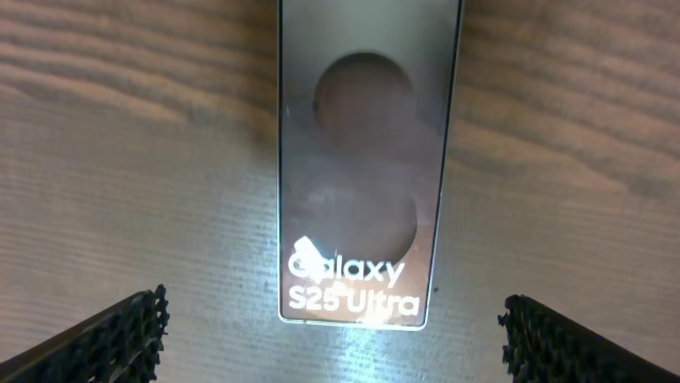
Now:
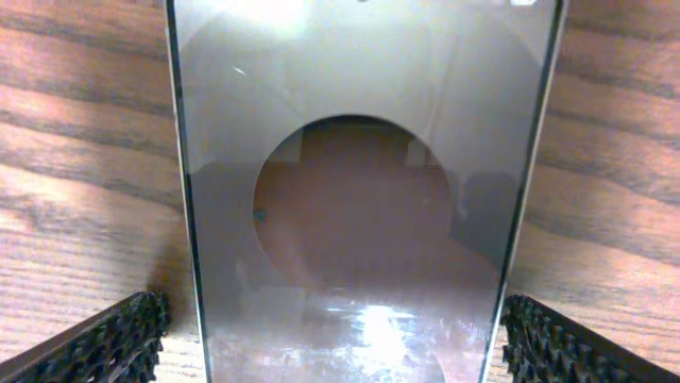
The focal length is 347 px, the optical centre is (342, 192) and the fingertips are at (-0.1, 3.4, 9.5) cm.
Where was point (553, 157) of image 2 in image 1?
[470, 82]
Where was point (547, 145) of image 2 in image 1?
[466, 75]
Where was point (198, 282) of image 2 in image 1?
[279, 154]
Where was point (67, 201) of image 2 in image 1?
[210, 105]
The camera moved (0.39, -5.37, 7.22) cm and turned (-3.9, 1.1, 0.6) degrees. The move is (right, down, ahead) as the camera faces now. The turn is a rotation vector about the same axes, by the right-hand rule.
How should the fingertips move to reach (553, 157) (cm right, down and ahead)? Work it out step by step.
Match in image 1: (470, 82)
Lens distortion: small
With the camera's turn undone = (470, 82) rotated by (3.9, -1.1, -0.6) degrees = (464, 55)
Parallax in y = 55 - 157 = -102 px
Pixels from centre = 55 - 192 = -137 px
Depth = (focal length * move down - pixels from centre * move ahead) / parallax = (347 * (-5.37) - (-137) * 7.22) / (-102) = (-1863.39 - (-989.14)) / (-102) = -874.25 / (-102) = 8.6 cm
Right of the camera = (x - centre x) * depth / focal length = (553 - 342) * 8.6 / 347 = 5.2 cm
Down from the camera = (y - centre y) * depth / focal length = (157 - 192) * 8.6 / 347 = -0.9 cm
From the fingertips = (right, down, depth) - fingertips = (5.2, -0.9, 8.6) - (-0.1, 3.4, 9.5) = (5.3, -4.3, -0.9) cm
Between the fingers? no
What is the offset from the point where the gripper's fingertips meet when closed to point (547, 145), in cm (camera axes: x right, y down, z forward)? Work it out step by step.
Match in image 1: (466, 75)
Lens distortion: small
With the camera's turn undone = (466, 75) rotated by (3.9, -1.1, -0.6) degrees = (460, 48)
Parallax in y = 48 - 145 = -97 px
Pixels from centre = 48 - 192 = -144 px
Depth = (focal length * move down - pixels from centre * move ahead) / parallax = (347 * (-5.37) - (-144) * 7.22) / (-97) = (-1863.39 - (-1039.68)) / (-97) = -823.71 / (-97) = 8.5 cm
Right of the camera = (x - centre x) * depth / focal length = (547 - 342) * 8.5 / 347 = 5.0 cm
Down from the camera = (y - centre y) * depth / focal length = (145 - 192) * 8.5 / 347 = -1.2 cm
From the fingertips = (right, down, depth) - fingertips = (5.0, -1.2, 8.5) - (-0.1, 3.4, 9.5) = (5.1, -4.6, -1.0) cm
Between the fingers? no
